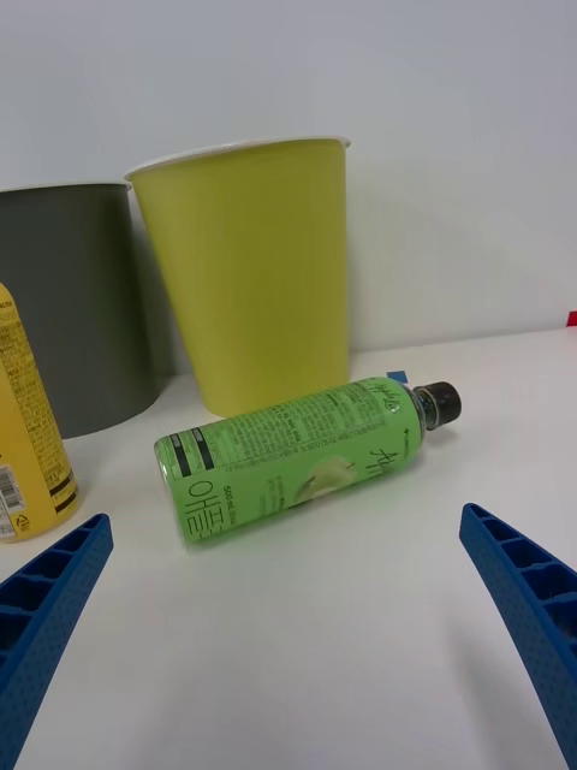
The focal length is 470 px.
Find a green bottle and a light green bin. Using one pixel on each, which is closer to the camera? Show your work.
Green bottle: at (302, 462), depth ~ 27.3 cm
Light green bin: at (257, 278), depth ~ 39.1 cm
Comparison: 27.3 < 39.1
Answer: green bottle
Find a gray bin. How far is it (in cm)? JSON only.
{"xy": [71, 307], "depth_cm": 42.6}
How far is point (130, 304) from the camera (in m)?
0.481
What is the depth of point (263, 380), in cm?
43.1
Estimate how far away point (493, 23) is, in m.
0.460
